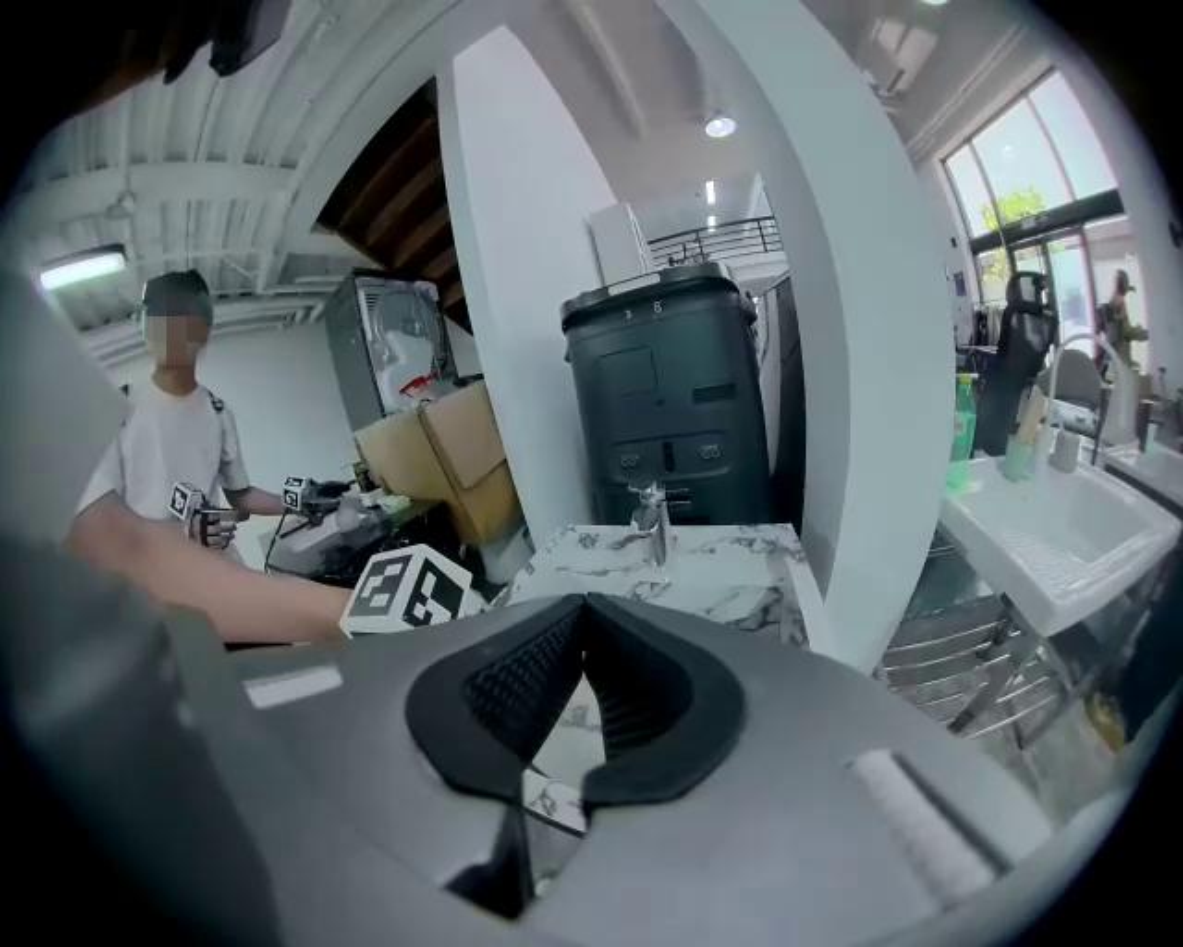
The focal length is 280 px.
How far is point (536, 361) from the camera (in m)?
0.93
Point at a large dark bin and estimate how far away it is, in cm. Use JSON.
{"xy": [668, 398], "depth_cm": 71.9}
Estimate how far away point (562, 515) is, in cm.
102.0
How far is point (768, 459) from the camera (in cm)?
76.1
